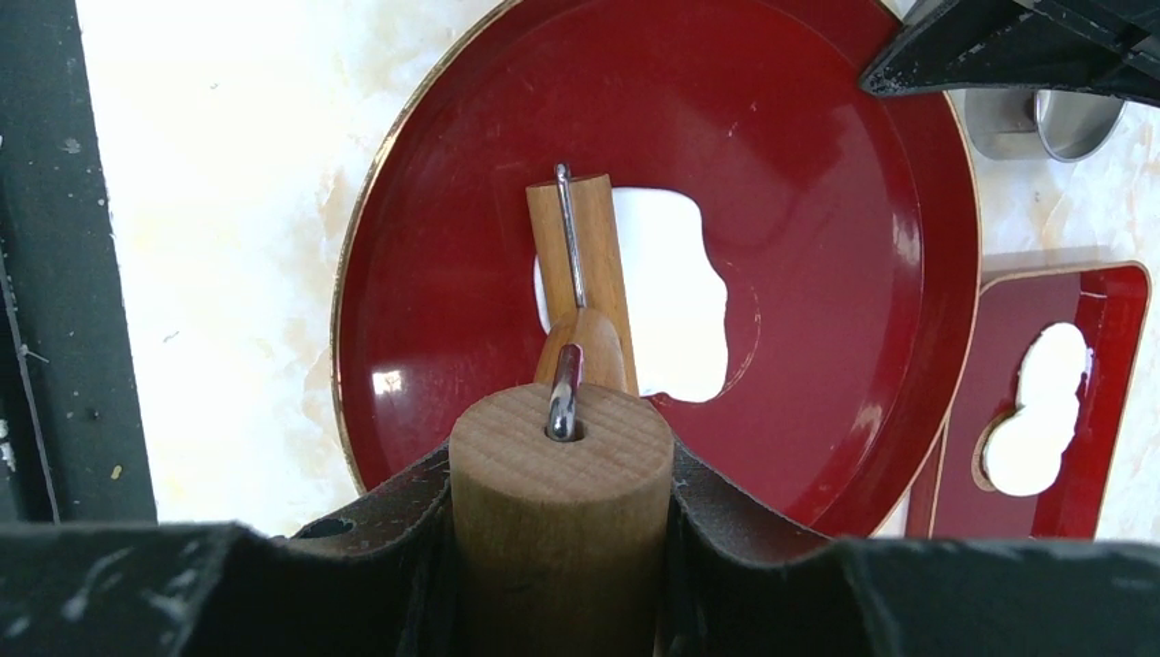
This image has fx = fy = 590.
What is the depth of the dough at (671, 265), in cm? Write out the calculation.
Real span ≈ 9.4 cm
Edges: (662, 191), (690, 401)
Apparent span = √((690 − 662)² + (401 − 191)²) = 212 px
Depth = focal length × real span ÷ apparent span = 590 × 9.4 ÷ 212 = 26.2 cm
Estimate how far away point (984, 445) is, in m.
0.366
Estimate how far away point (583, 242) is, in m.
0.210
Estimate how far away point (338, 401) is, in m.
0.193
